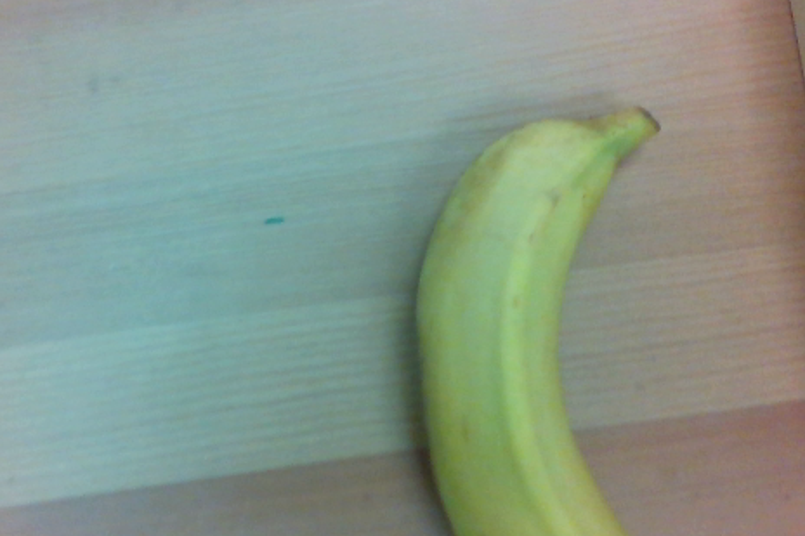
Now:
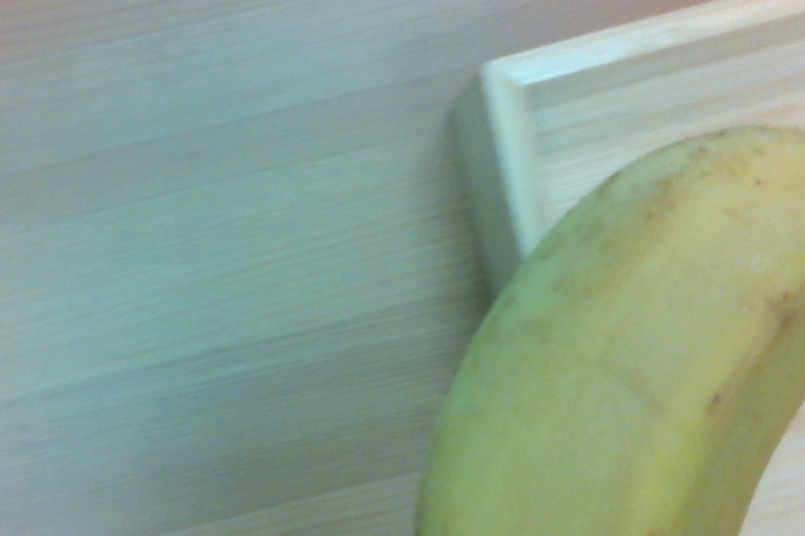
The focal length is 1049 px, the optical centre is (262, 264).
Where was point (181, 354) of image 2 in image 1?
[516, 121]
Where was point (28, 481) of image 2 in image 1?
[372, 219]
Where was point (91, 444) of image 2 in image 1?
[429, 193]
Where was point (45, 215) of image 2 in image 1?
out of view
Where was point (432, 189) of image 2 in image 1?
out of view
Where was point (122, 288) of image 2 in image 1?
[467, 57]
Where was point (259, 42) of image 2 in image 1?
out of view
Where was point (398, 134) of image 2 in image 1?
out of view
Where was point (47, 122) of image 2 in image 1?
out of view
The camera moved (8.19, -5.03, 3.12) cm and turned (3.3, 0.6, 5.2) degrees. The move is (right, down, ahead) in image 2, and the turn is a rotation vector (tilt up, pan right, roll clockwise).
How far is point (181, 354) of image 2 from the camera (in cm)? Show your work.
In image 1: (516, 121)
Lens distortion: small
With the camera's turn undone = (516, 121) rotated by (-3.3, -0.6, -5.2) degrees = (492, 161)
Disparity in x = 492 - 181 = 311 px
Pixels from centre = 492 - 262 = 230 px
Depth = (focal length × move right - pixels from centre × move ahead) / disparity = (1049 × 8.19 - 230 × 3.12) / 311 = (8591.31 - 717.6) / 311 = 7873.71 / 311 = 25.3 cm
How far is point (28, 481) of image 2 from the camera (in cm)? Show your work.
In image 1: (372, 219)
Lens distortion: small
With the camera's turn undone = (372, 219) rotated by (-3.3, -0.6, -5.2) degrees = (359, 270)
Disparity in x = 359 - 28 = 331 px
Pixels from centre = 359 - 262 = 97 px
Depth = (focal length × move right - pixels from centre × move ahead) / disparity = (1049 × 8.19 - 97 × 3.12) / 331 = (8591.31 - 302.64) / 331 = 8288.67 / 331 = 25.0 cm
